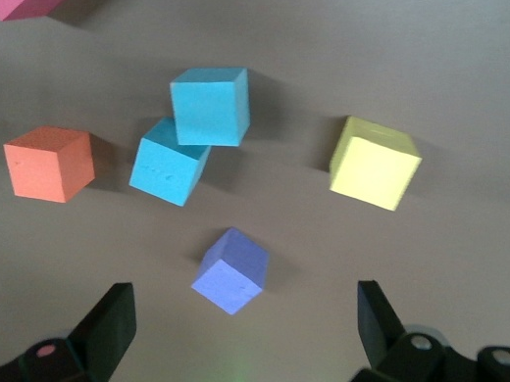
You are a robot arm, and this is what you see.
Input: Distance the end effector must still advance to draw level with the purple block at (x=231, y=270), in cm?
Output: 24.1
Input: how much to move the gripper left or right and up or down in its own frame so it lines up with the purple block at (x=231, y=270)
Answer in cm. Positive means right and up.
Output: [-3.1, -10.3]
